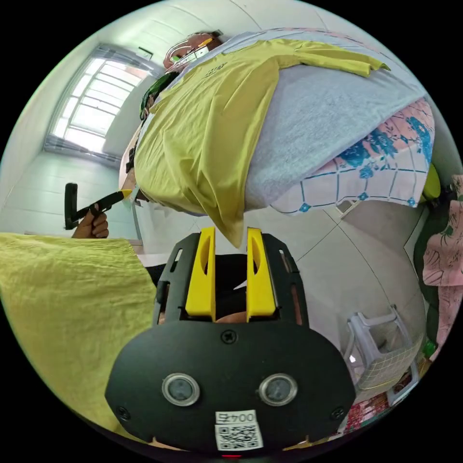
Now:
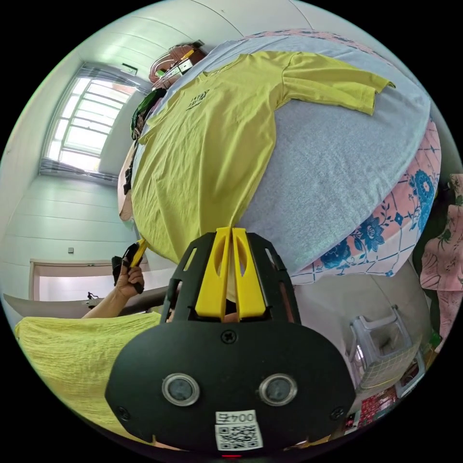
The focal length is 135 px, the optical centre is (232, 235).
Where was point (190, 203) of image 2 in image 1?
[197, 137]
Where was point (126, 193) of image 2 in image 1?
[128, 171]
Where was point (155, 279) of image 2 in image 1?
[150, 263]
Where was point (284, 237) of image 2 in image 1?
[297, 141]
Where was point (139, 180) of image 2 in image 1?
[145, 140]
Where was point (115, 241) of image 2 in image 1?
[112, 220]
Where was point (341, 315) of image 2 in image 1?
[338, 311]
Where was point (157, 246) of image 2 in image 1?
[153, 190]
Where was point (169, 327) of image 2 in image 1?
on the gripper
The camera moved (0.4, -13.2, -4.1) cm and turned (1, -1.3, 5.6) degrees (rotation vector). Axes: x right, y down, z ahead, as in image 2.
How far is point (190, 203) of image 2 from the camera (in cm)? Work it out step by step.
In image 1: (197, 137)
Lens distortion: too large to triangulate
Depth by eye ≈ 29.3 cm
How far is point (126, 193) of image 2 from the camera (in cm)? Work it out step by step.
In image 1: (128, 171)
Lens distortion: too large to triangulate
Depth by eye ≈ 161.7 cm
